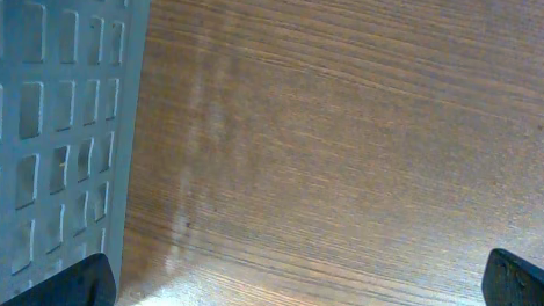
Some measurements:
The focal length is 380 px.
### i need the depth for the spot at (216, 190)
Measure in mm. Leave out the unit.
312

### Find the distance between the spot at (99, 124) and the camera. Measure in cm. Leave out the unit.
26.4

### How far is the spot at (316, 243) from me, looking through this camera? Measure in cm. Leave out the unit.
29.7

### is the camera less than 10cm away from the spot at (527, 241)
nope

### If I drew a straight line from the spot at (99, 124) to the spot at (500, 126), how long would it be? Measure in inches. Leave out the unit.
10.8

